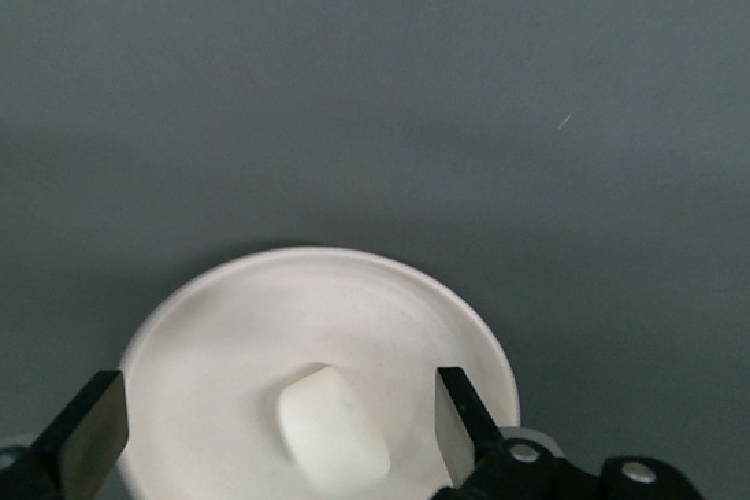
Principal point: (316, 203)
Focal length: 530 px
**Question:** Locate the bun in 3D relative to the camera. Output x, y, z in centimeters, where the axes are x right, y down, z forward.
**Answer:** (0.9, 12.1, 28.1)

